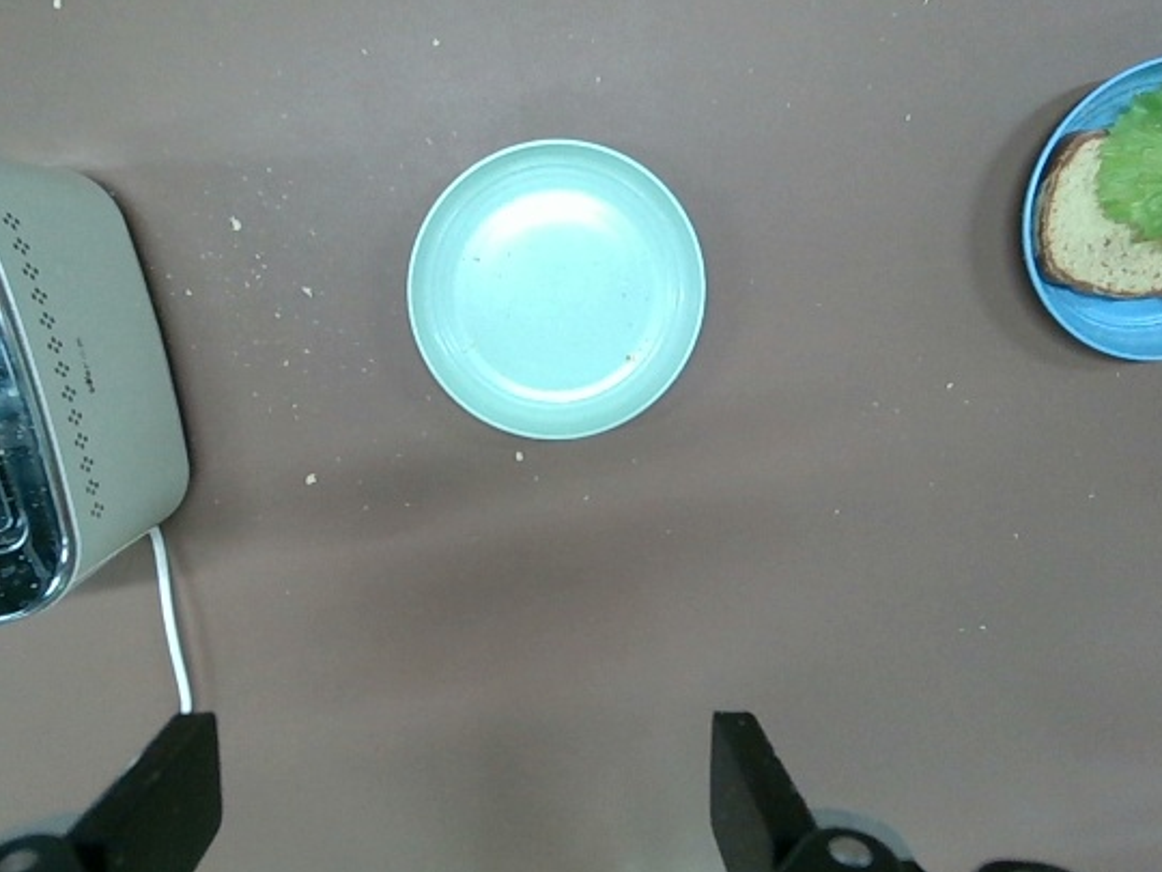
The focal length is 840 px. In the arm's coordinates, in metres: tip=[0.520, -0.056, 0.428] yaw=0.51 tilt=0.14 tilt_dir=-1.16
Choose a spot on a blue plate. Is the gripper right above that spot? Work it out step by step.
Blue plate: at (554, 265)
Going straight down, the gripper lands at: (514, 365)
Gap right in the picture: about 0.029 m
Gap up in the picture: about 0.068 m
Picture right, in the arm's axes = (cos(yaw), sin(yaw)) = (cos(0.51), sin(0.51)) = (0.873, 0.488)
Picture up, in the arm's axes = (-sin(yaw), cos(yaw)) = (-0.488, 0.873)
Move = gap right * picture right + gap up * picture up = 0.029 * (0.873, 0.488) + 0.068 * (-0.488, 0.873) = (-0.008, 0.074) m
New position = tip + move = (0.520, -0.056) + (-0.008, 0.074) = (0.512, 0.018) m
Length of the move = sqrt((-0.008)^2 + 0.074^2) = 0.074 m
Lined up (within 0.02 m)? 0.074 >= 0.02, so no
